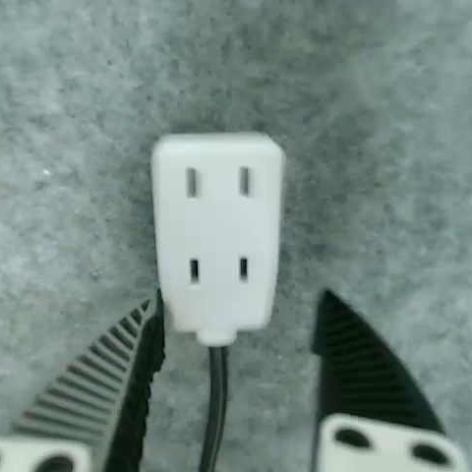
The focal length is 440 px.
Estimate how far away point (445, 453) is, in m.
0.069
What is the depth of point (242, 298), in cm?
11.5
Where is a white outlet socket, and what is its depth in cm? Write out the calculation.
Location: (217, 230)
Endpoints: (218, 134), (218, 346)
Apparent size = 346 − 134 = 212 px
Actual size ≈ 5.7 cm
Depth = focal length × actual size / apparent size = 440 × 5.7 / 212 = 11.8 cm
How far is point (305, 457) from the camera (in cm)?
15.1
